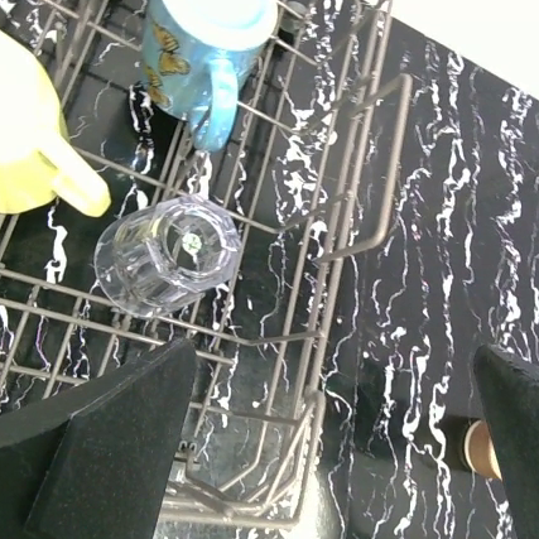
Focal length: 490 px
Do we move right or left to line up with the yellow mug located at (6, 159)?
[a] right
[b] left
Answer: b
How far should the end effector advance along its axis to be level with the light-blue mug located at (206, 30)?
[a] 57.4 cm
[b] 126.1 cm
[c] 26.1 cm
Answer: c
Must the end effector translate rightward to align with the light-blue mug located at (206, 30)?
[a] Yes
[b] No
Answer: b
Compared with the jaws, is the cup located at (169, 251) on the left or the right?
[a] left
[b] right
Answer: a
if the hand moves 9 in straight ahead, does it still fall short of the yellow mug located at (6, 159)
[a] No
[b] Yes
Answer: a
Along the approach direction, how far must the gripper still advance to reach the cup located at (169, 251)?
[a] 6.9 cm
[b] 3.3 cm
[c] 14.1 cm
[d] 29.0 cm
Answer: c
